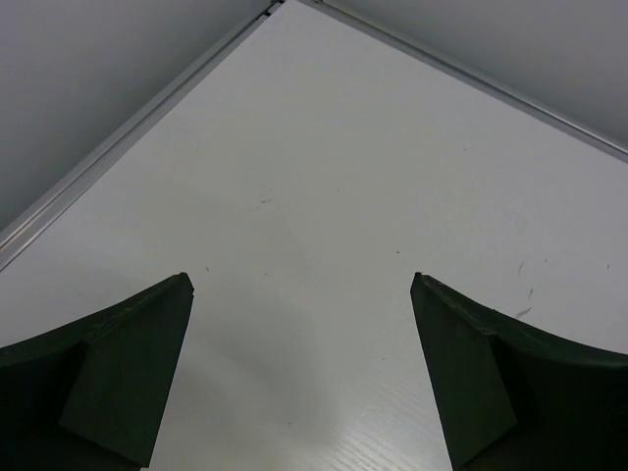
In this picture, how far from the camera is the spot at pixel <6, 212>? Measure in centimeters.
About 35.3 cm from the camera.
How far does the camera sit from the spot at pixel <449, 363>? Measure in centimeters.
10.8 cm or so.
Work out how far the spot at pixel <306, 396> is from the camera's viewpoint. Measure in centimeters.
25.9 cm, roughly.
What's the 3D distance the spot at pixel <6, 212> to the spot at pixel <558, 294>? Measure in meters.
Looks like 0.494 m.
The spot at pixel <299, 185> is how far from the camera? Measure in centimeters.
The camera is 33.1 cm from the spot at pixel <299, 185>.
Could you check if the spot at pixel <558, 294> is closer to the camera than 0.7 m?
Yes.
